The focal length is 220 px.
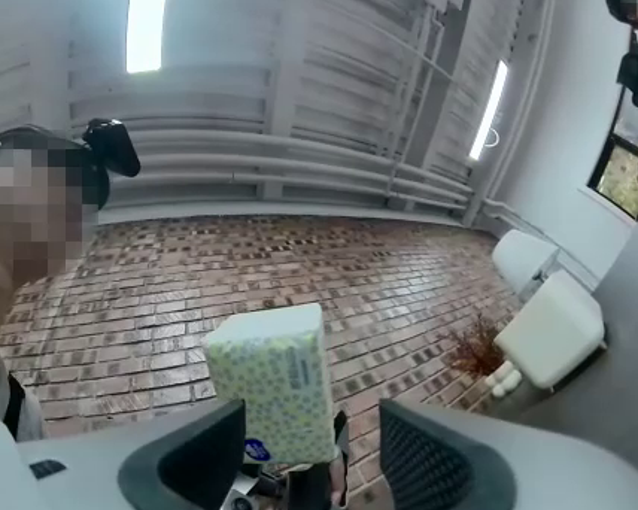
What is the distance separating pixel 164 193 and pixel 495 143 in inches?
135.49

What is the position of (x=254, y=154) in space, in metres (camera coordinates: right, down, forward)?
(-0.444, -0.719, 1.524)

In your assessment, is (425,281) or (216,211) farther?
(216,211)

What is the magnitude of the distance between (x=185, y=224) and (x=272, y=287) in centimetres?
72.9

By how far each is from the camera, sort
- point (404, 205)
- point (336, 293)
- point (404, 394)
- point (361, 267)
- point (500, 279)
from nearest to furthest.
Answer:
point (404, 394) → point (336, 293) → point (361, 267) → point (500, 279) → point (404, 205)

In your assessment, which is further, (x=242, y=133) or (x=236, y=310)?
(x=242, y=133)

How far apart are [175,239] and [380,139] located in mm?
2123

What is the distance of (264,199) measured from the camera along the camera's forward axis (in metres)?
1.764

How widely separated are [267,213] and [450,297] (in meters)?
1.267

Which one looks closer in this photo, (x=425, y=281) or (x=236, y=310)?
(x=236, y=310)

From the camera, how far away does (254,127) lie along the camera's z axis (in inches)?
66.40

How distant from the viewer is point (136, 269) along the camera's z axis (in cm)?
78.8

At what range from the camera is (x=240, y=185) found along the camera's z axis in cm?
189.5

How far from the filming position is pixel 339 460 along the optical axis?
0.145 m

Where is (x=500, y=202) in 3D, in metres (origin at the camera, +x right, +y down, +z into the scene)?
(2.570, -0.837, 2.789)

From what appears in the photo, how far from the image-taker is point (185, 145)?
1.308 m

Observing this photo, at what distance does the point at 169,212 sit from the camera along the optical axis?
50.56 inches

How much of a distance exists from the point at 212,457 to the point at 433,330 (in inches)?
40.09

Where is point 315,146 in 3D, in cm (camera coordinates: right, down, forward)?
(-2.1, -78.3, 159.4)

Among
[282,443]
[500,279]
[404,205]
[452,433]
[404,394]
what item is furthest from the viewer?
[404,205]

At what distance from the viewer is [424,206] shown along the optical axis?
2.779 m

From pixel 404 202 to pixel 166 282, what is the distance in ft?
7.715

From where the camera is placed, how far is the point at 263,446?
12.6cm
